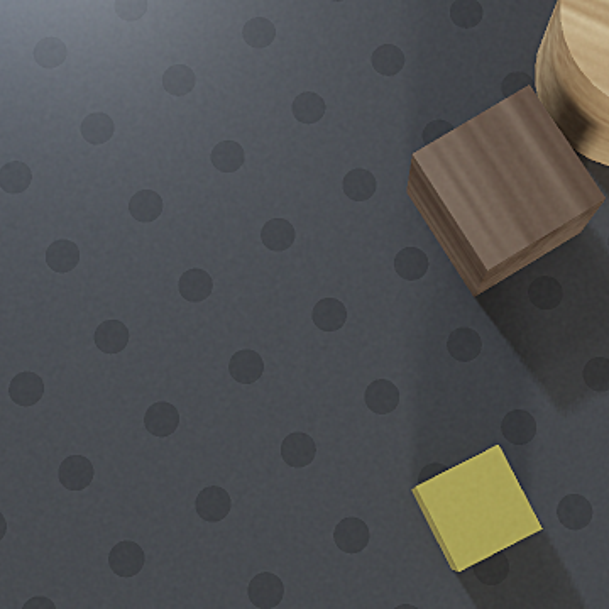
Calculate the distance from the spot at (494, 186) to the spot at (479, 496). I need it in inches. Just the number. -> 2.8
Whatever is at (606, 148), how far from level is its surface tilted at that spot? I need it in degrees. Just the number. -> 90
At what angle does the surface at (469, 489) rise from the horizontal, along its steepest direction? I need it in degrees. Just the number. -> 0
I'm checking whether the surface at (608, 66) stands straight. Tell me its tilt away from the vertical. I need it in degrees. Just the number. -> 90
